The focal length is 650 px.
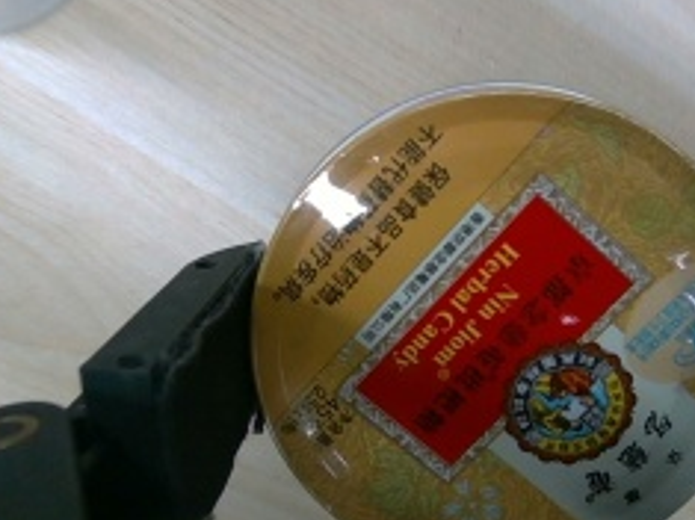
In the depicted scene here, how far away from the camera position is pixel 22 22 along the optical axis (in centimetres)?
16.1

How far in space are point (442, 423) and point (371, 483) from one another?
1.2 centimetres

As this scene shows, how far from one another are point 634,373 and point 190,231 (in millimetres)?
114

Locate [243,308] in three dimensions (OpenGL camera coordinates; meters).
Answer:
(-0.013, -0.006, -0.088)

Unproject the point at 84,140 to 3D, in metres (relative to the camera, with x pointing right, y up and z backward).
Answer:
(-0.062, 0.029, -0.163)

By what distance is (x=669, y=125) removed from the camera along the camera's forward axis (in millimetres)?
141

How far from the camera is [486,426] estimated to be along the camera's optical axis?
8.2 cm

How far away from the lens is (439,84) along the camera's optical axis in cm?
14.8

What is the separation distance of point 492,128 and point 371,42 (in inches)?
3.23

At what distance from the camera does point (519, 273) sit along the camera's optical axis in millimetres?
78

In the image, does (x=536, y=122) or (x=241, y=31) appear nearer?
(x=536, y=122)

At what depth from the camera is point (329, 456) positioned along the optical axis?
8.6 centimetres

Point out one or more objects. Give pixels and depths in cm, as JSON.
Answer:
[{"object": "round gold candy tin", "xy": [504, 326], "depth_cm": 7.9}]

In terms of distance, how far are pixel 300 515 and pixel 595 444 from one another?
0.358 feet

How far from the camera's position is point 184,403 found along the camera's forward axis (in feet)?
0.24

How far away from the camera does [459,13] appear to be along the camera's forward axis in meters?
0.14

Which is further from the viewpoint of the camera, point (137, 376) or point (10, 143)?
point (10, 143)
